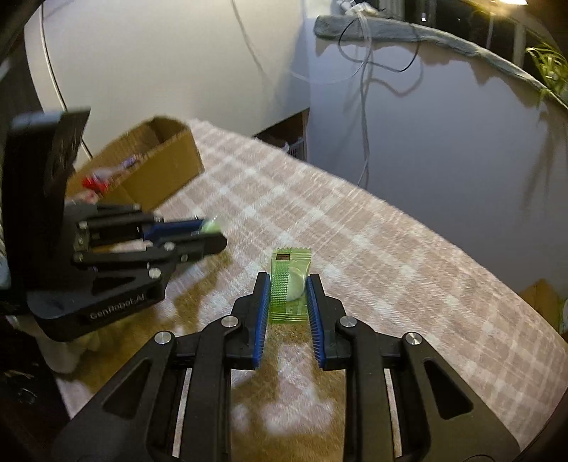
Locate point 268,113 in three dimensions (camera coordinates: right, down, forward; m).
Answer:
(-0.046, -0.310, 0.558)

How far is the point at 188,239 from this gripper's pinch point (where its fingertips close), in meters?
0.072

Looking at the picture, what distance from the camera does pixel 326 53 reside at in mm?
468

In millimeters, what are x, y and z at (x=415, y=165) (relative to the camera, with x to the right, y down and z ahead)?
(357, -158, 507)

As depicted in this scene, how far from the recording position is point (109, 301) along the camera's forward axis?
7.1 centimetres

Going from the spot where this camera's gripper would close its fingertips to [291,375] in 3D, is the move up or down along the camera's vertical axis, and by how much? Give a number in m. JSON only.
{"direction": "down", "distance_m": 0.064}

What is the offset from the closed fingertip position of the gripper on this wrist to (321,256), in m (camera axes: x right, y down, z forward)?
(0.028, -0.010, 0.044)

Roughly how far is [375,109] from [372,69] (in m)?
0.116

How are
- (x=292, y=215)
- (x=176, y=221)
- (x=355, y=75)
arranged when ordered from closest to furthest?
(x=176, y=221) < (x=292, y=215) < (x=355, y=75)

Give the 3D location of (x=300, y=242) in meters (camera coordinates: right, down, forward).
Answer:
(0.013, 0.016, 0.184)

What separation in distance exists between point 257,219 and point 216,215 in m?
0.044

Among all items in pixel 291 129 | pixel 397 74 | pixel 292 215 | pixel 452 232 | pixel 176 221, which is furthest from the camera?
pixel 291 129

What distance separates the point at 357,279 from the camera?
0.157m

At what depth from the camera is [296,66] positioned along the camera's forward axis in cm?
52.0

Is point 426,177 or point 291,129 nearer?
point 426,177

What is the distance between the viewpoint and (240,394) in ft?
0.367

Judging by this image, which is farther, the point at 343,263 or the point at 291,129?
the point at 291,129

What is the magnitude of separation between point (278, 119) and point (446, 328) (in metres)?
0.634

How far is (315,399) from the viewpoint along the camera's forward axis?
106mm

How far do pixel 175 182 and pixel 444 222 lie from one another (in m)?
0.673

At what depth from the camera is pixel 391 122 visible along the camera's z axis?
486 mm

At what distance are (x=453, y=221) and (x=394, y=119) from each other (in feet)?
1.098

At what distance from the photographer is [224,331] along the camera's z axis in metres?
0.070

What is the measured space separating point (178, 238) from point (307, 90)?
65.8cm

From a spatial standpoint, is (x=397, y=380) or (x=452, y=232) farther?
(x=452, y=232)

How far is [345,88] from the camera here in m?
0.517

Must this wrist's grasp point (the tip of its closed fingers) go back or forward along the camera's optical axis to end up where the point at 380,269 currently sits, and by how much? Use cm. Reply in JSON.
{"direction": "forward", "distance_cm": 3.0}
